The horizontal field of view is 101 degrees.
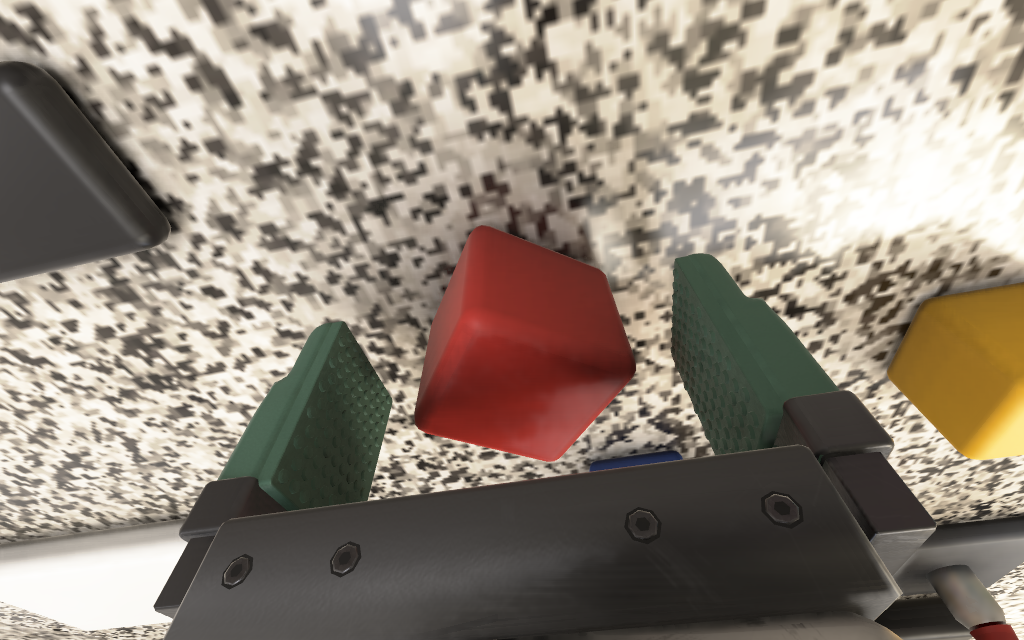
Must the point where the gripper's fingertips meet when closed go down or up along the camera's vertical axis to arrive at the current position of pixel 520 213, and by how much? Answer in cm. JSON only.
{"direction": "up", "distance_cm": 3.9}

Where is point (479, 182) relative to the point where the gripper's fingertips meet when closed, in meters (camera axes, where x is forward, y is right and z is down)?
(-0.004, -0.011, -0.047)

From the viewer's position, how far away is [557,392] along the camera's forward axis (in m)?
0.113

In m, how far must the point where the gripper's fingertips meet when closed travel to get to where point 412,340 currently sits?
0.054

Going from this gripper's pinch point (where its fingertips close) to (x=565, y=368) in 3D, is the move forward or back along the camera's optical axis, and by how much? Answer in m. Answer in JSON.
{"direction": "back", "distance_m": 0.024}

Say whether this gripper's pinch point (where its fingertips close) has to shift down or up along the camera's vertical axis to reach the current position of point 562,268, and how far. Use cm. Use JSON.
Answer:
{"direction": "up", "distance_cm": 2.2}

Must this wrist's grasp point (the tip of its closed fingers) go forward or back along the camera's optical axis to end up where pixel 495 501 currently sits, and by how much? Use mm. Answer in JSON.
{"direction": "back", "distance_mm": 67}

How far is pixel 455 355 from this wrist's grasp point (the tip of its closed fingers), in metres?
0.031

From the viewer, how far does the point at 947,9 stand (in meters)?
0.102

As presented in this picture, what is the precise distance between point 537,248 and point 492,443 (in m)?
0.062

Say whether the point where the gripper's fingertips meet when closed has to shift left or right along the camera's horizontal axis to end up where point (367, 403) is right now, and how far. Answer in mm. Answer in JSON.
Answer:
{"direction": "left", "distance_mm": 45}

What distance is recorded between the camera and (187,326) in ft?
0.526

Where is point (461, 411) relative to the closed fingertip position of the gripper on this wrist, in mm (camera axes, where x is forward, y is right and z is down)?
(-14, -15, 20)

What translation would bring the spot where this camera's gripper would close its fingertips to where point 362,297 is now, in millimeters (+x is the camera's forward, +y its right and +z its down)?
(22, -55, -14)

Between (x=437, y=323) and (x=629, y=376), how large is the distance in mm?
64

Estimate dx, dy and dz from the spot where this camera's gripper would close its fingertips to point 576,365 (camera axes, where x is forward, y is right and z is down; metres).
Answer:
(-0.025, 0.015, 0.006)

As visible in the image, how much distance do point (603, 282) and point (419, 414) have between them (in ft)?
0.230

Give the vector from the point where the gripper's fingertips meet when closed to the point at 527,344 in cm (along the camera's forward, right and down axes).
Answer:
(-2.9, 0.3, 0.0)

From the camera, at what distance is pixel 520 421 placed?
121 mm

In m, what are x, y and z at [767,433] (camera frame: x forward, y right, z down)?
(0.077, 0.047, 0.021)
